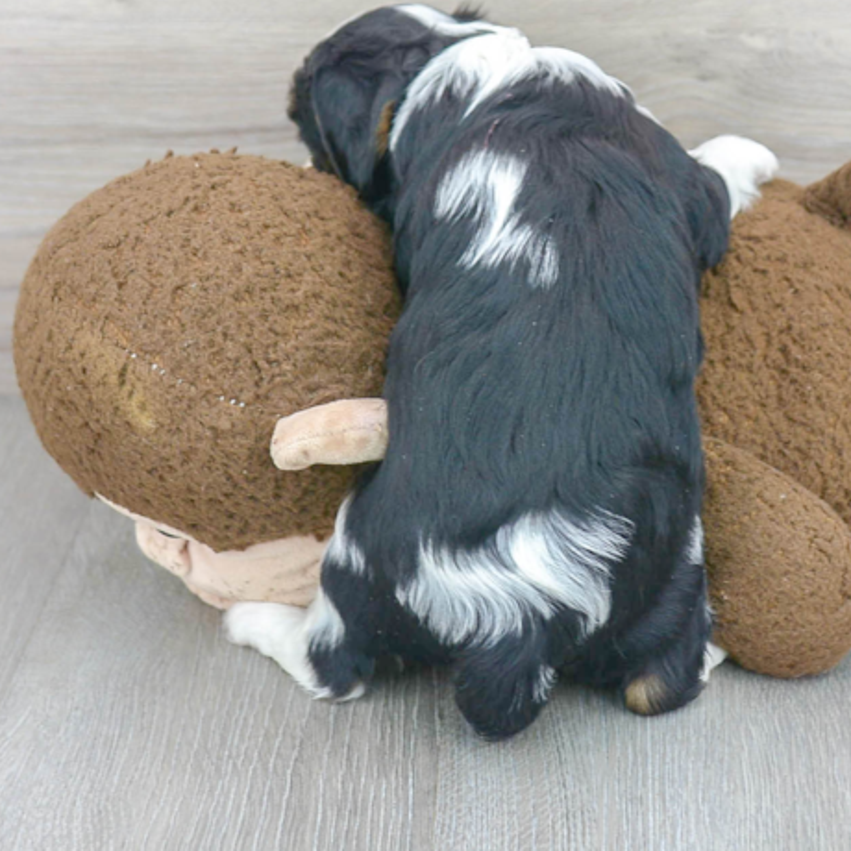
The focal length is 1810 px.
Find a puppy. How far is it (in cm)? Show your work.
Location: (517, 372)
Edge pixels: (505, 28), (522, 727)
Span in pixels = √((522 − 505)² + (727 − 28)²) = 699 px
True span ≈ 26.5 cm
Depth = focal length × true span / span in pixels = 1810 × 26.5 / 699 = 68.6 cm
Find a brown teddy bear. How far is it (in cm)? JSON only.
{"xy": [790, 393], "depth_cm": 75.9}
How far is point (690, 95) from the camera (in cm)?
88.8
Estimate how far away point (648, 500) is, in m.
0.673
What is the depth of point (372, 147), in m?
0.736
